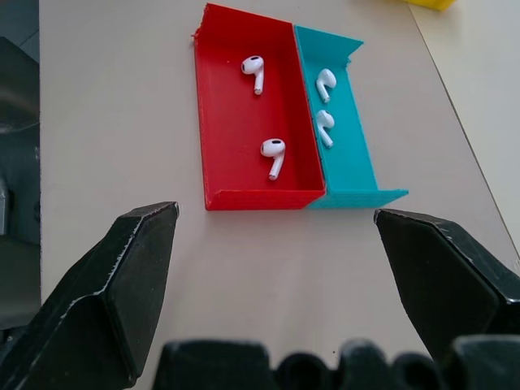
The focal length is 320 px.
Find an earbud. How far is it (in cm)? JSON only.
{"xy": [273, 148], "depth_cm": 22.8}
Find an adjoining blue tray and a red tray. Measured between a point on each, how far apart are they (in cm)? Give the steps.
Adjoining blue tray: at (345, 162), depth ~ 26.2 cm
Red tray: at (237, 119), depth ~ 23.9 cm
Gap in the image plane ~ 9.1 cm
Depth gap = 26.2 - 23.9 = 2.3 cm
Distance = sqrt(gap in the image plane**2 + depth gap**2) = sqrt(9.1**2 + 2.3**2) = 9.4 cm
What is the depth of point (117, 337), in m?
0.061
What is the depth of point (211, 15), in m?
0.230
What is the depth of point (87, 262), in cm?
6.2
